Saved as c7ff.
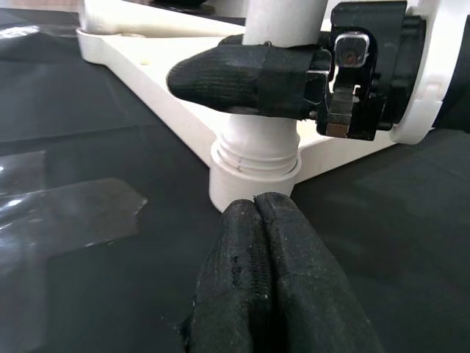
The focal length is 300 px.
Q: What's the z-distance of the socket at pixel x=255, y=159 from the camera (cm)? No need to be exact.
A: Its depth is about 16 centimetres.
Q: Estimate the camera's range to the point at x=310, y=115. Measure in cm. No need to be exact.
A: Maybe 12 centimetres.
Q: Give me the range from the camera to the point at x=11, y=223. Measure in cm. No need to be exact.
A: The point at x=11, y=223 sits about 16 centimetres away.
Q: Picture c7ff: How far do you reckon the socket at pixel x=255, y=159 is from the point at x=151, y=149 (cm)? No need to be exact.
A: Estimated: 11 centimetres.
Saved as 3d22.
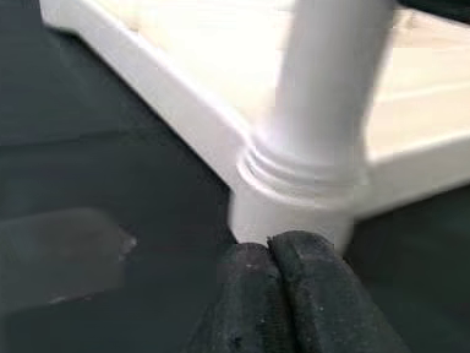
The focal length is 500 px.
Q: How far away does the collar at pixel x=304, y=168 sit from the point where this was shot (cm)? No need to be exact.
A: Somewhere near 17 centimetres.
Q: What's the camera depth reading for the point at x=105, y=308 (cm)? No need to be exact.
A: Depth: 18 centimetres.
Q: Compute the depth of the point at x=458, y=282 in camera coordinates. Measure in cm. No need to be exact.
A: The depth is 20 centimetres.
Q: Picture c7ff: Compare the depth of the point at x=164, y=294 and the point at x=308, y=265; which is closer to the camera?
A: The point at x=308, y=265, by the look of it.
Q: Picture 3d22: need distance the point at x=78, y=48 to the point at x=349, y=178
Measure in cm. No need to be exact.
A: Just about 27 centimetres.
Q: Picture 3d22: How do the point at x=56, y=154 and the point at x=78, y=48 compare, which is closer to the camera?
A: The point at x=56, y=154, it seems.
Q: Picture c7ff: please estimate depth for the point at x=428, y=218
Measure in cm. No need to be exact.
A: Roughly 22 centimetres from the viewpoint.
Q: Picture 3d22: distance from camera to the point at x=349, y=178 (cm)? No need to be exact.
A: Looks like 17 centimetres.
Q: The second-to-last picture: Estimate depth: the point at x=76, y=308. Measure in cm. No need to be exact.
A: The camera is 13 centimetres from the point at x=76, y=308.
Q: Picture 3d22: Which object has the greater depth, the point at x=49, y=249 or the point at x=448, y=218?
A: The point at x=448, y=218 sits farther back.
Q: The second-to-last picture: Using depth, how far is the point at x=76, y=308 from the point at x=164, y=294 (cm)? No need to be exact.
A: I get 4 centimetres.
